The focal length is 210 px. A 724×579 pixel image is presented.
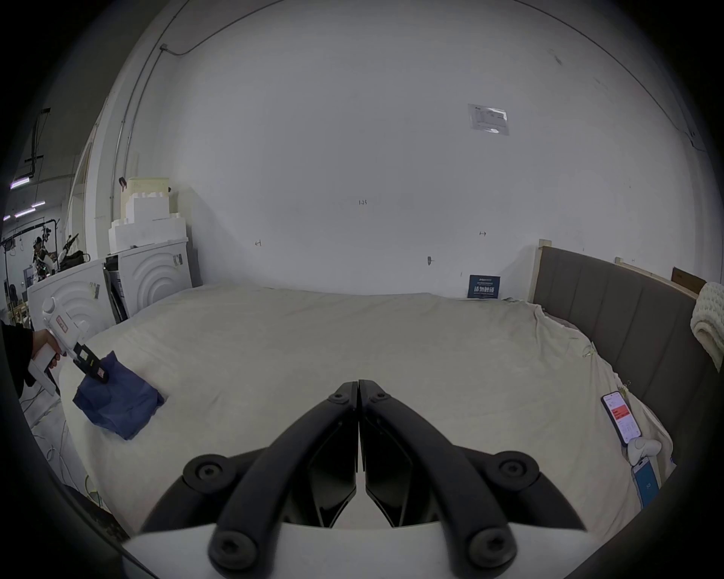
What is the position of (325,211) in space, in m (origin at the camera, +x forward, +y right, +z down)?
(1.058, -0.194, -0.409)

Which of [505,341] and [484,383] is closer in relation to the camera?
[484,383]

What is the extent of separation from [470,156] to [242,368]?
126.4 cm

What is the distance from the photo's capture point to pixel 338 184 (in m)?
1.004

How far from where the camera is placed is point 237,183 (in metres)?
1.088

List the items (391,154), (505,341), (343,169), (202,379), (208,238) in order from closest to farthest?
(202,379), (505,341), (391,154), (343,169), (208,238)

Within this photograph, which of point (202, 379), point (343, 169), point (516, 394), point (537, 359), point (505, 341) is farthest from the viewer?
point (343, 169)

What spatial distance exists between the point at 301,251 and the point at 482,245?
963 millimetres

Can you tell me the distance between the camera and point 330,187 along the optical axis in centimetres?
101.6

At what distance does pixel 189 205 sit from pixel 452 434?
1.957 metres

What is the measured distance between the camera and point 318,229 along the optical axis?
42.98 inches

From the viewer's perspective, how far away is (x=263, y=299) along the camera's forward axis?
0.958 meters

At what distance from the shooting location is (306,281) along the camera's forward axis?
118.3 cm

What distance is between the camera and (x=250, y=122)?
95.4cm

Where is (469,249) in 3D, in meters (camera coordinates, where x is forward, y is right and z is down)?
(0.980, 0.536, -0.205)

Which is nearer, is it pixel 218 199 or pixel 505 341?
pixel 505 341

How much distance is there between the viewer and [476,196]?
0.897 metres

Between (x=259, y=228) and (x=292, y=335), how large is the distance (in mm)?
811

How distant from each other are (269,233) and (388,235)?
2.236ft

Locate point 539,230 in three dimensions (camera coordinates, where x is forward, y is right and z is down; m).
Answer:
(0.861, 0.950, -0.320)

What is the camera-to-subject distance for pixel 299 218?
109.0 centimetres

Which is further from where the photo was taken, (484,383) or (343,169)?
(343,169)

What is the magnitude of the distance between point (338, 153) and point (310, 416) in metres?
1.164
